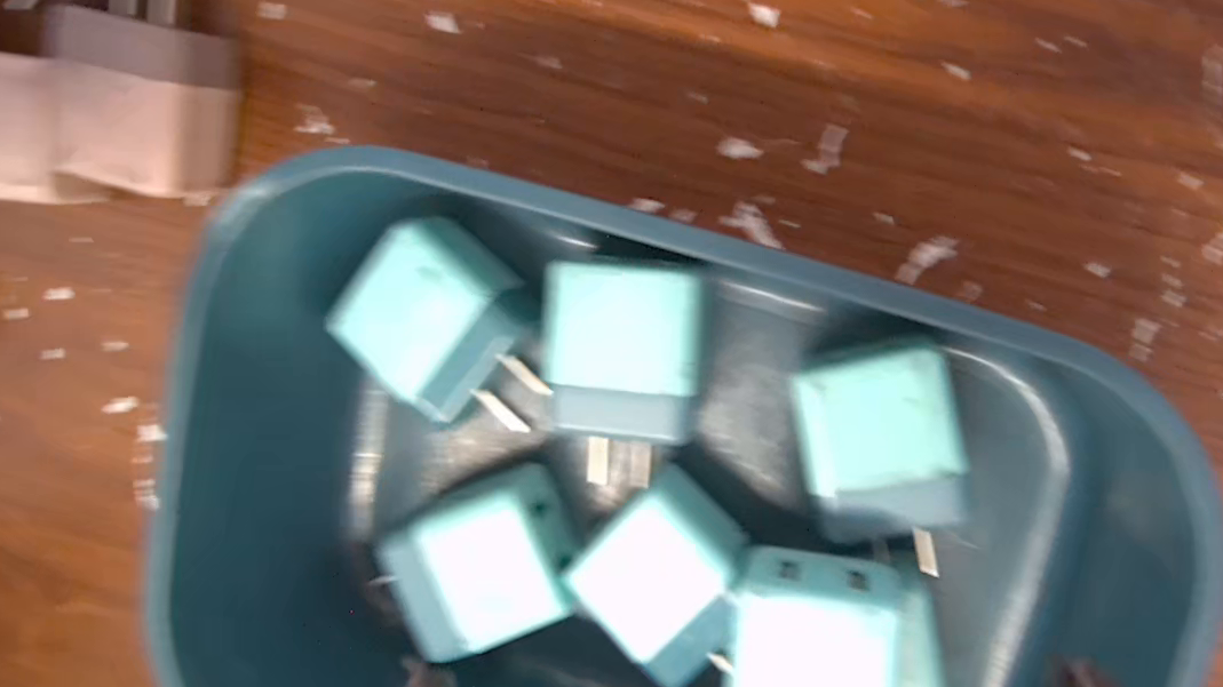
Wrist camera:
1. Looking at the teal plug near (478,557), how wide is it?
around 5.3 cm
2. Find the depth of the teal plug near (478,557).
around 21.9 cm
